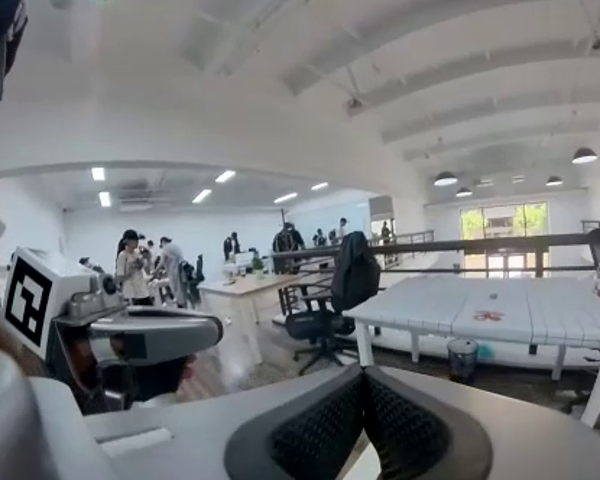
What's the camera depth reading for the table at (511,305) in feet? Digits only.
2.0

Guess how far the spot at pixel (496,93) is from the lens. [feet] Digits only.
8.7

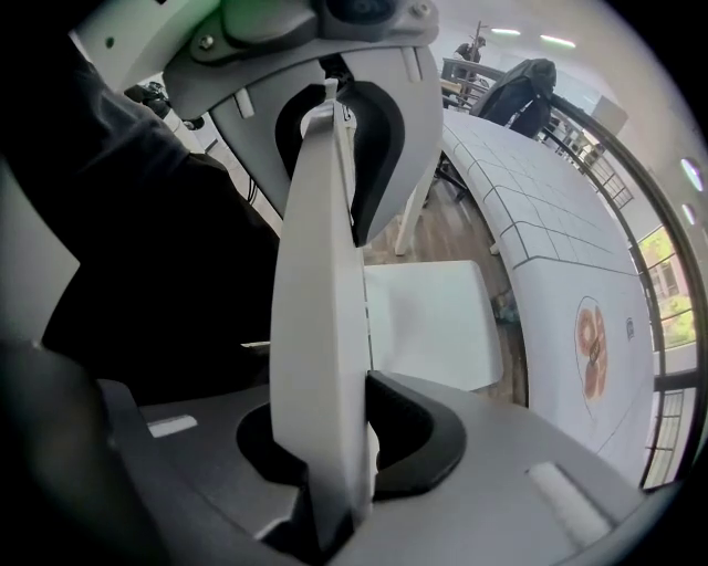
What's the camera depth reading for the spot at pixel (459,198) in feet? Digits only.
3.6

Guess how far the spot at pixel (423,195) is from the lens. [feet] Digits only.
1.8

